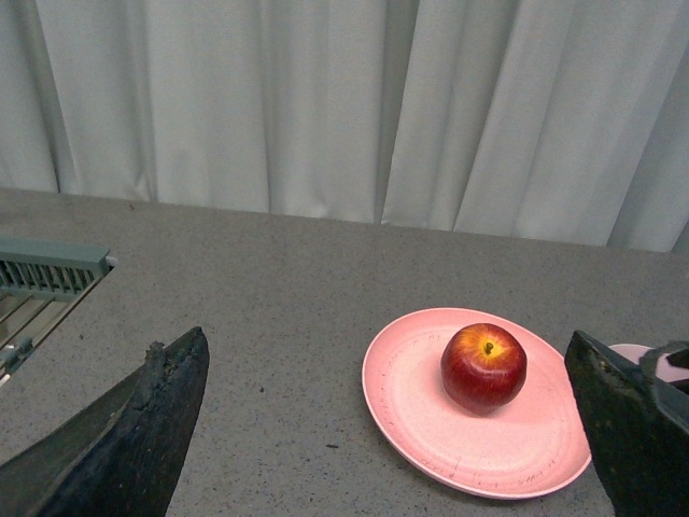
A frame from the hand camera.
Relative to the grey slotted rack @ (x=46, y=275), the plate @ (x=524, y=451) is on the right in the image.
the on-screen vertical direction for getting the apple to the plate @ (x=524, y=451) is down
Since the grey slotted rack @ (x=46, y=275) won't move, the apple must go to the left in the image to meet it.
versus the apple, the grey slotted rack @ (x=46, y=275) in camera depth: farther
In image terms, the vertical direction the grey slotted rack @ (x=46, y=275) must move to reach the apple is down.
